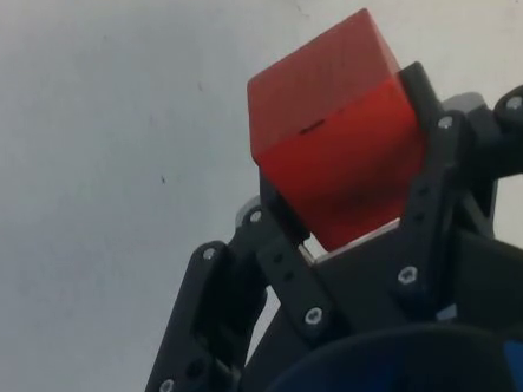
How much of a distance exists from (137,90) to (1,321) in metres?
0.216

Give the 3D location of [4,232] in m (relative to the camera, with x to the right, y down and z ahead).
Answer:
(-0.170, 0.025, 0.479)

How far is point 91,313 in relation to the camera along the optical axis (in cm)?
52.3

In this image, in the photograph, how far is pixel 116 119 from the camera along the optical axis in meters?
0.435

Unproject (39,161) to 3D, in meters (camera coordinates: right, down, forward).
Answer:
(-0.137, -0.021, 0.449)

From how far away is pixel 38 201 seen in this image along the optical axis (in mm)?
465

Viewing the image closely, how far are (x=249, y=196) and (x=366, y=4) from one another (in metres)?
0.142

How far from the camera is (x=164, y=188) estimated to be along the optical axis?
464mm

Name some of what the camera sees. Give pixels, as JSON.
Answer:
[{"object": "cube", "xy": [338, 141]}]

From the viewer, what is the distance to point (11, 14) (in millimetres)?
397

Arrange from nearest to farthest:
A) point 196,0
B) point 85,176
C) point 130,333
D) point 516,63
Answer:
1. point 196,0
2. point 516,63
3. point 85,176
4. point 130,333

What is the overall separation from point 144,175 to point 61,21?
10.6cm

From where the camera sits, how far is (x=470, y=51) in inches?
16.62

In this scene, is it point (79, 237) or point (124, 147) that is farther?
point (79, 237)

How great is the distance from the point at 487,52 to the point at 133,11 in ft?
0.668

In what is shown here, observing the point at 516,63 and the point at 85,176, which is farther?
the point at 85,176

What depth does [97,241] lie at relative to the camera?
0.486 m

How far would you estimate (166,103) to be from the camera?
1.414 ft
